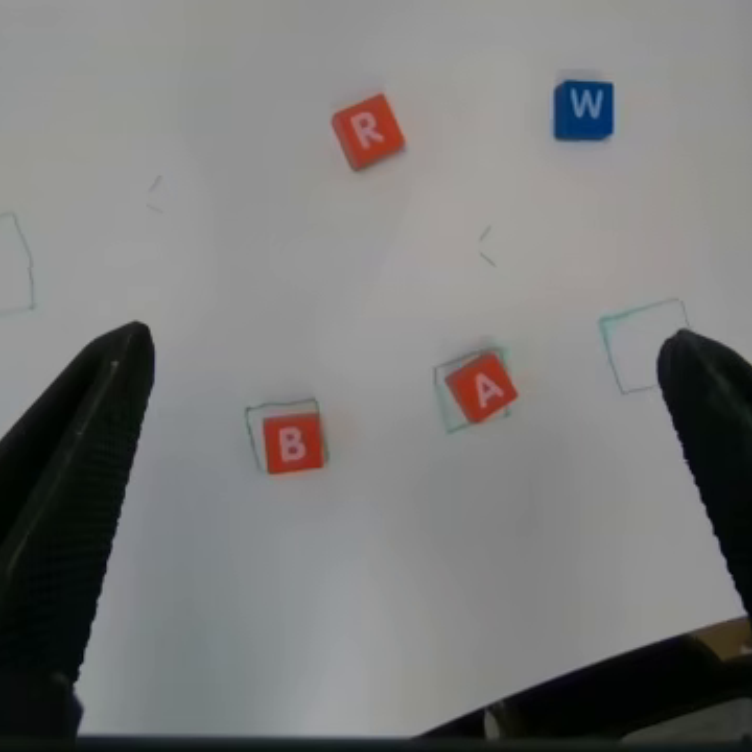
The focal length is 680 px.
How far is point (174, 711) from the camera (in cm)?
37.5
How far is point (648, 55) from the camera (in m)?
0.404
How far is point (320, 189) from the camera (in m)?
0.376
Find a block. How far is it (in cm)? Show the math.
Location: (368, 132)
Edges: (340, 145), (395, 119)
Apparent size = √((395 − 340)² + (145 − 119)²) = 61 px
True size ≈ 3.3 cm
Distance = focal length × true size / apparent size = 680 × 3.3 / 61 = 36.8 cm
